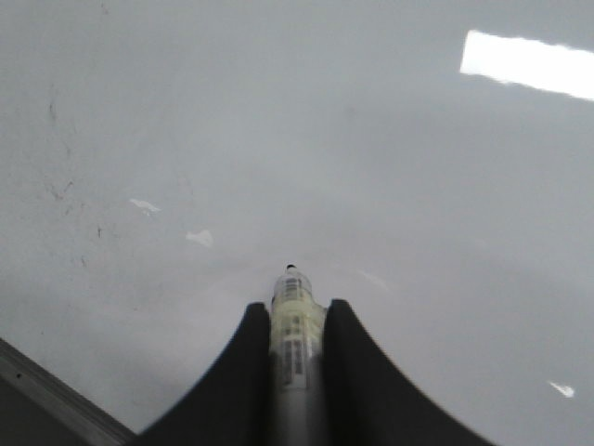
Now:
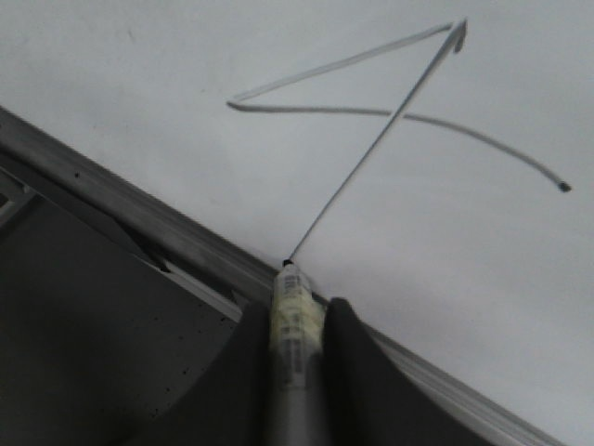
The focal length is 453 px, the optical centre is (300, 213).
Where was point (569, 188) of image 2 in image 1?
hidden
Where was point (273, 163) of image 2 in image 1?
[189, 371]
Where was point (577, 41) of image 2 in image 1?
[398, 295]
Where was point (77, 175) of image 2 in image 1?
[19, 375]
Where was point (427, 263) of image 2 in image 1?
out of view
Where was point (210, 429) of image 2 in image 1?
on the gripper
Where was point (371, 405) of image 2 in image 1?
on the gripper
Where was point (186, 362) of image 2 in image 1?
out of view
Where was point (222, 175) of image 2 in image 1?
[146, 380]
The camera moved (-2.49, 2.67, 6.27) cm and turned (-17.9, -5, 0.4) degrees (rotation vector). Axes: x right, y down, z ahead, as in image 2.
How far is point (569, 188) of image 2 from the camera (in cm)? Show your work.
Match in image 1: hidden, so can't triangulate
Depth by eye ~ 15.8 cm
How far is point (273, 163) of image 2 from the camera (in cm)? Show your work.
Match in image 1: (189, 371)
Lens distortion: small
With the camera's turn undone = (189, 371) rotated by (17.9, 5, -0.4) degrees = (236, 223)
Shift in y = 223 - 163 = 60 px
Pixels from centre = 223 - 213 = 10 px
Depth = (focal length * move down - pixels from centre * move ahead) / shift = (453 * 2.67 - 10 * 6.27) / 60 = (1209.51 - 62.7) / 60 = 1146.81 / 60 = 19.1 cm
